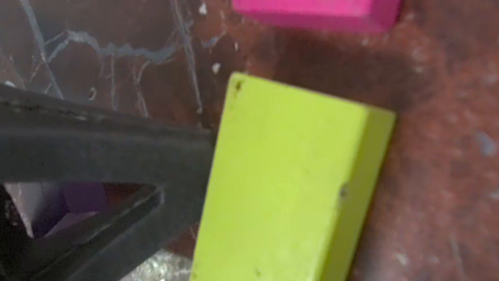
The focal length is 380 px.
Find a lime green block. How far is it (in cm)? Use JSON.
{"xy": [299, 154], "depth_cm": 6.7}
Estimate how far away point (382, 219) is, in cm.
7.3
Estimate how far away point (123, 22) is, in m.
0.124
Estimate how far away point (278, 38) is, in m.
0.086
